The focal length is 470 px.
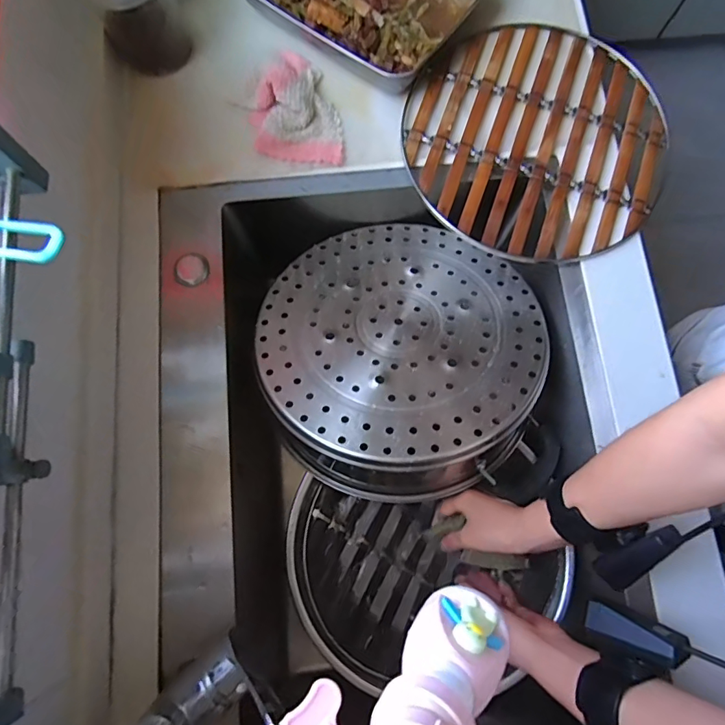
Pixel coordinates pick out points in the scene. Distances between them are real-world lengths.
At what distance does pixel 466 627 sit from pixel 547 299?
0.396m

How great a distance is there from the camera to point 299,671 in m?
0.575

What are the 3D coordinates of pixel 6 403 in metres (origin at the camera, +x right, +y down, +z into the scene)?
(-0.213, 0.025, 0.284)

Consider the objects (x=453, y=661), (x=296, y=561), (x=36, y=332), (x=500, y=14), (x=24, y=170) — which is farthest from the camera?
(x=500, y=14)

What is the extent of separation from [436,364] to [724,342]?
348 millimetres

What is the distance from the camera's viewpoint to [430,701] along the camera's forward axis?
172mm

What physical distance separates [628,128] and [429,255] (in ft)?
0.868

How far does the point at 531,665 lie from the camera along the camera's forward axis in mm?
422

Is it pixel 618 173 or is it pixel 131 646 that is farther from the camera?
pixel 618 173

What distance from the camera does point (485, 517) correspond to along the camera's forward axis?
47.8 cm

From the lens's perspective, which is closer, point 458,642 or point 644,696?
point 458,642

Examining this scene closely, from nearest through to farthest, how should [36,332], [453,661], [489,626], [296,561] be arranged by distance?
[453,661]
[489,626]
[36,332]
[296,561]

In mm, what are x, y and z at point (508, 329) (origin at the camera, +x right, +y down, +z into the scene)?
(157, -36, 510)

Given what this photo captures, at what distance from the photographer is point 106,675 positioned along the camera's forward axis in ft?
1.357

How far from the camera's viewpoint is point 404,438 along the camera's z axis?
1.464 ft

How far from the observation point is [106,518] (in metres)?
0.454

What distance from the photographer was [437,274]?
21.89 inches

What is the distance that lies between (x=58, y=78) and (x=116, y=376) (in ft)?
1.060

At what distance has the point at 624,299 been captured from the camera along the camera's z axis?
49.7 centimetres

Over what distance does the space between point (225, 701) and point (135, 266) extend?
421 mm

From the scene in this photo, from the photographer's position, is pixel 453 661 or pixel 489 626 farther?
pixel 489 626

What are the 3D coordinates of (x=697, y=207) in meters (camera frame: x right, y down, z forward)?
(0.995, -0.460, 1.407)

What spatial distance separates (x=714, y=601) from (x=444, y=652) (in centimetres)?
39.4
